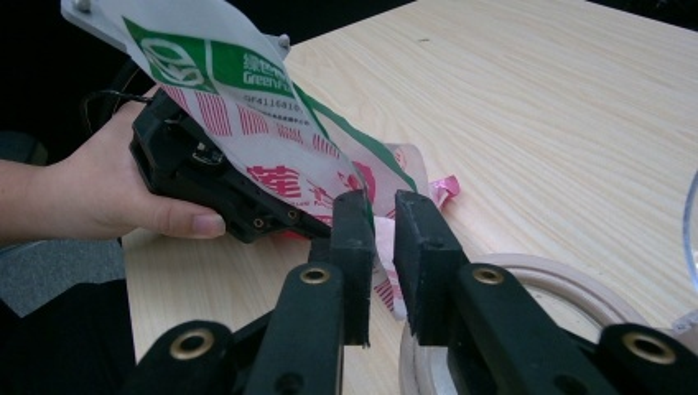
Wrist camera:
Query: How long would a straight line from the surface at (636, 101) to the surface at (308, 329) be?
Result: 15.2 in
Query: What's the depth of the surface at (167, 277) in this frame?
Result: 10.0 in
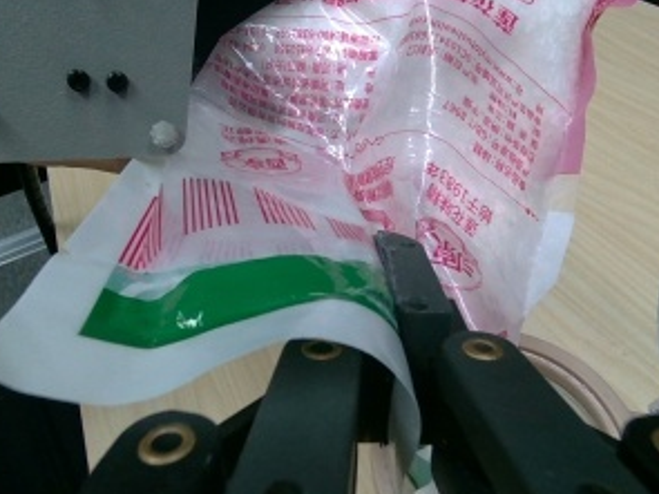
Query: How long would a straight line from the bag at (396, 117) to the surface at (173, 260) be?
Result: 3.4 in
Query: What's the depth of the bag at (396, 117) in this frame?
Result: 5.8 in
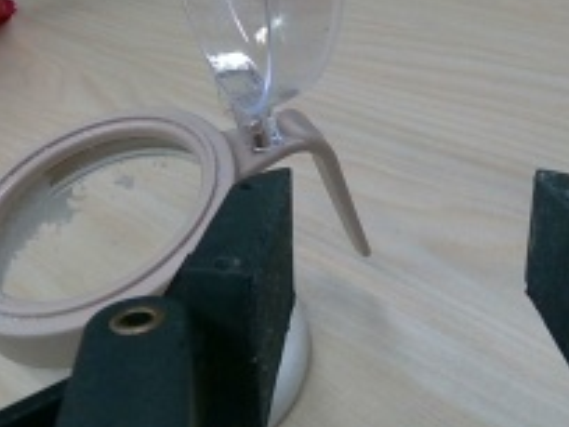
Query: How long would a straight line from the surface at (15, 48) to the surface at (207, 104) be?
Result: 7.5 in
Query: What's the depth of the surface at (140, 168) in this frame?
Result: 7.9 in
